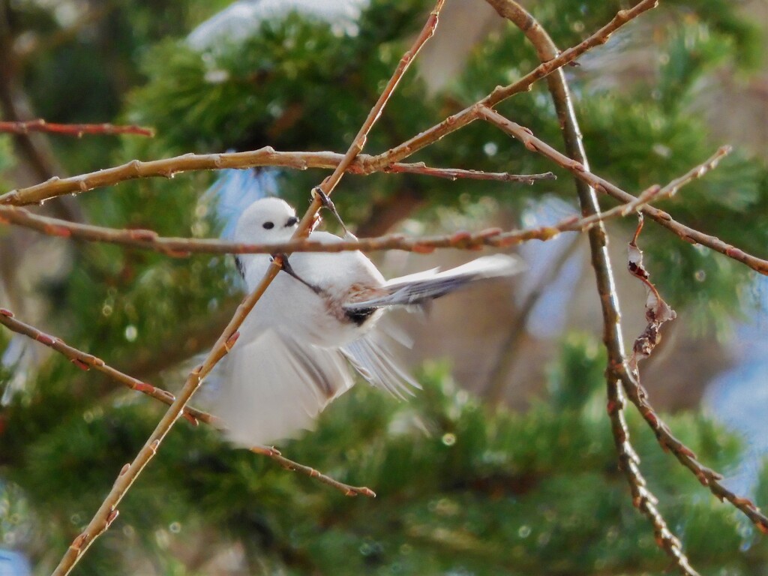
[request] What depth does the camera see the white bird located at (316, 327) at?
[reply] The camera sees the white bird located at (316, 327) at a depth of 54.9 centimeters.
